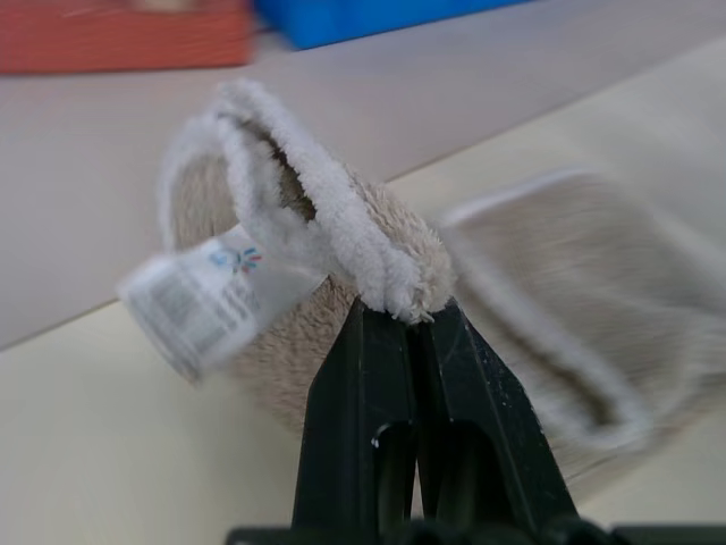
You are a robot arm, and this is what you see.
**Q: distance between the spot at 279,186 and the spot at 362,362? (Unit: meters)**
Roughly 0.045 m.

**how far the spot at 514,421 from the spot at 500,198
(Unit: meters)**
Roughly 0.217 m.

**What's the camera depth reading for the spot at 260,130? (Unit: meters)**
Roughly 0.092 m.

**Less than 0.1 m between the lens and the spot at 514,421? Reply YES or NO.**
YES.

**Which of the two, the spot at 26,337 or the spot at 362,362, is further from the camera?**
The spot at 26,337.

